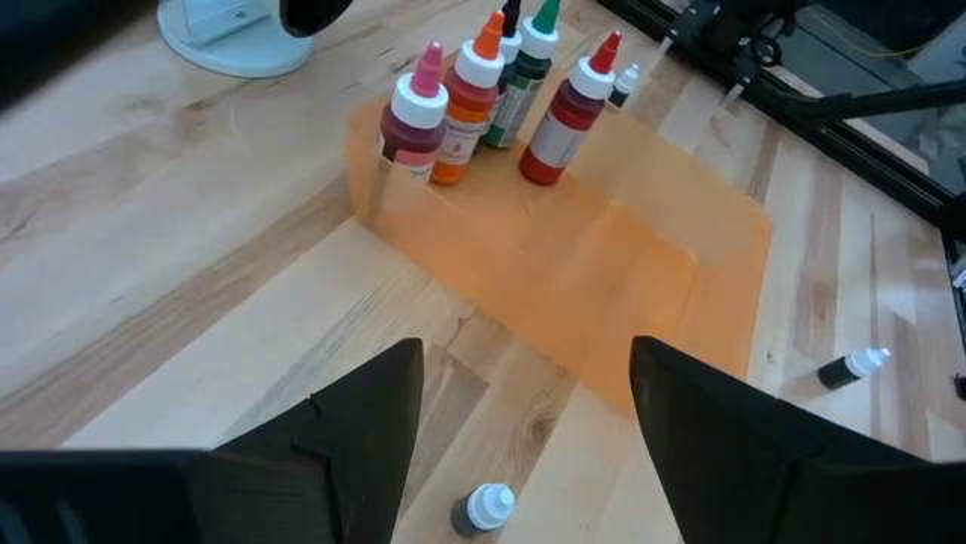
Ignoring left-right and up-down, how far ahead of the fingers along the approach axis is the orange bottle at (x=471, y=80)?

The orange bottle at (x=471, y=80): 20.8 centimeters.

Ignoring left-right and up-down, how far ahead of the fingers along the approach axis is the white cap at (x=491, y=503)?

The white cap at (x=491, y=503): 6.1 centimeters.

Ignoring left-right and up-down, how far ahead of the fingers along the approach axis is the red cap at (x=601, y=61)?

The red cap at (x=601, y=61): 24.2 centimeters.

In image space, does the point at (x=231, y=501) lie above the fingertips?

No.

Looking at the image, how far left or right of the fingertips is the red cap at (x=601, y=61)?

It's 6.2 centimeters to the right.

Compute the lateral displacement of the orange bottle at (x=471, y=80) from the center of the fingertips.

I'd say 1.9 centimeters to the left.

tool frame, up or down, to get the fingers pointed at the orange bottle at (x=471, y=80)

Go up.

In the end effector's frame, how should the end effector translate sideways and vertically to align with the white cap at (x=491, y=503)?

Shift 0.8 centimeters to the left and 10.2 centimeters down.

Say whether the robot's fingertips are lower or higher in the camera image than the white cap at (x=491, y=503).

In the camera image, the robot's fingertips appear higher than the white cap at (x=491, y=503).

